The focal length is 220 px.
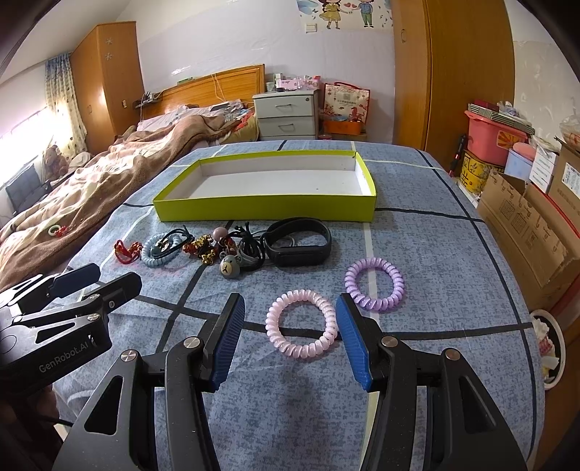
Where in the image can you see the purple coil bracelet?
(375, 283)

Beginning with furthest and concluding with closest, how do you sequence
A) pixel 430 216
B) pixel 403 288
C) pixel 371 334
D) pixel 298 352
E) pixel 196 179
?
pixel 196 179 → pixel 430 216 → pixel 403 288 → pixel 298 352 → pixel 371 334

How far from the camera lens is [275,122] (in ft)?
4.315

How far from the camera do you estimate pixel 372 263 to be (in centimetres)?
18.7

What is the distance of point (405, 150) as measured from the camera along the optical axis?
1.366ft

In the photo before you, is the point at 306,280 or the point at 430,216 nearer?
the point at 306,280

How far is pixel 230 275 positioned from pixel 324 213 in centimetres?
11.7

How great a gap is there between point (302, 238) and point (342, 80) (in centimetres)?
178.1

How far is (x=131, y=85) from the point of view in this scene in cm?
146.1

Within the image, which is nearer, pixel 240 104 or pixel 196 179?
pixel 196 179

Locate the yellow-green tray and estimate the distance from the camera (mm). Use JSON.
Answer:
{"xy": [265, 210], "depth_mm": 241}

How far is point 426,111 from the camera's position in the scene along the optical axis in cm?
78.3

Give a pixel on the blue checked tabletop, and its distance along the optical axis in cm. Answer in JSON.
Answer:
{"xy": [435, 236], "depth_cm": 20.8}

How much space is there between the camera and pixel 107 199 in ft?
1.718

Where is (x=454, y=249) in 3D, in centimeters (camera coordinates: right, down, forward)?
(17.7, 0.7, 19.0)

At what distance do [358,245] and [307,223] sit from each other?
5.6cm

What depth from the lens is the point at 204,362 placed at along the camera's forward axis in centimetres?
6.7

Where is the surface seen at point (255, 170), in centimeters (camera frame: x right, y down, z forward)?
(-5.5, -12.3, 36.1)

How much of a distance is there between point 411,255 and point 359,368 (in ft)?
0.516

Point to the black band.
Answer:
(298, 246)

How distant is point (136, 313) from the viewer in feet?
0.519
